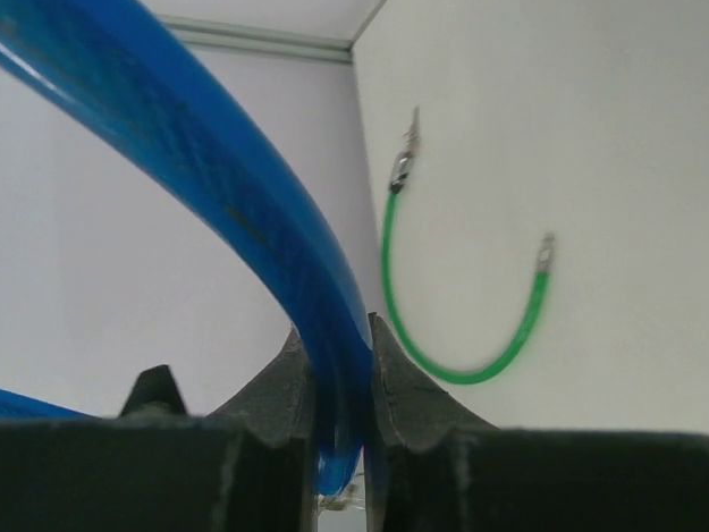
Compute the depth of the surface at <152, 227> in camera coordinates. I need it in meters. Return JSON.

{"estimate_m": 0.688}

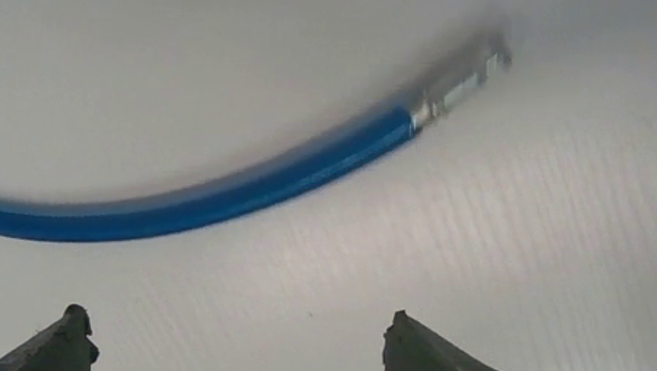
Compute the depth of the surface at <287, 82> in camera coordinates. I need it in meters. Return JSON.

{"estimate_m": 0.217}

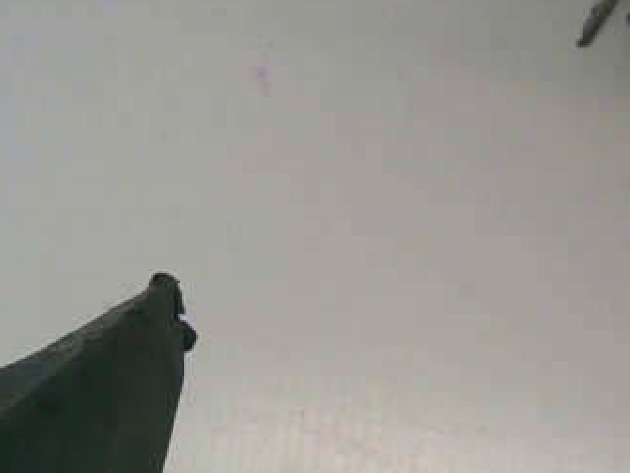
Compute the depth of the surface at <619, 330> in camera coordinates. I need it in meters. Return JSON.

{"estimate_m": 0.258}

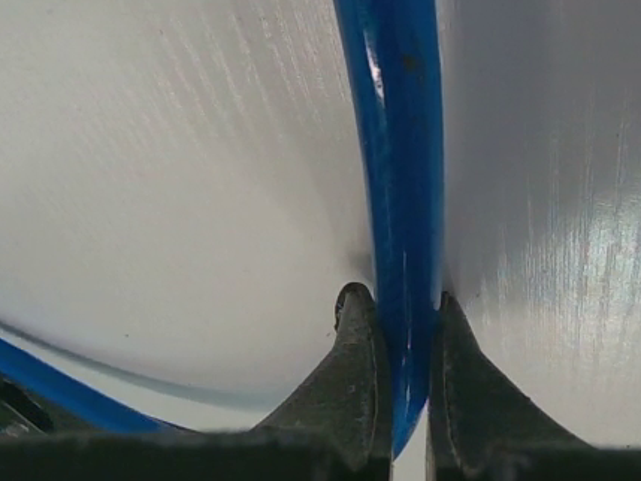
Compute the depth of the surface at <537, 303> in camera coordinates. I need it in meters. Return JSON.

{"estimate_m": 0.131}

